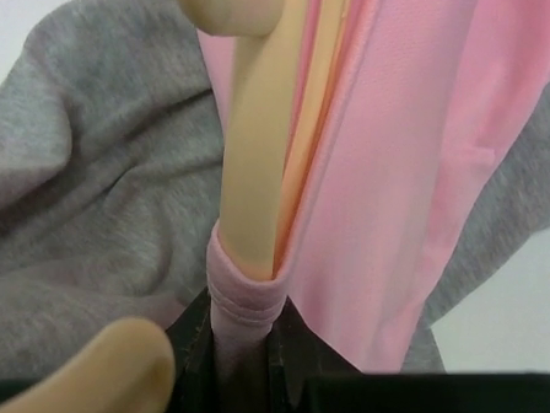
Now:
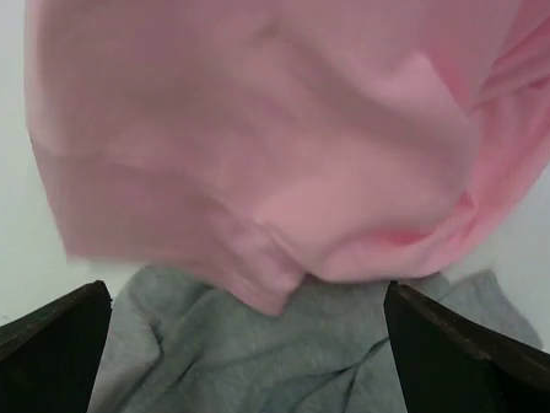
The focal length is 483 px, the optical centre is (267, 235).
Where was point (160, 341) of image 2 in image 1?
[78, 132]
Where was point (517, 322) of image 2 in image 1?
out of view
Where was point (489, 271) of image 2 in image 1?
out of view
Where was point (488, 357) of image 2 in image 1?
on the gripper
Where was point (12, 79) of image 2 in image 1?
out of view
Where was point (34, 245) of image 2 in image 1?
out of view
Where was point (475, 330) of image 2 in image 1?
on the gripper
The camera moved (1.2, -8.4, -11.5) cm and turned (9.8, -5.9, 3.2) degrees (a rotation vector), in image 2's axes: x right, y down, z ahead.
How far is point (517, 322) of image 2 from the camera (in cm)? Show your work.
Same point in image 1: out of view, so can't triangulate
Depth by eye ≈ 31.1 cm
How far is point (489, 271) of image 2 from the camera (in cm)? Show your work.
Same point in image 1: out of view, so can't triangulate
Depth by eye ≈ 32.2 cm
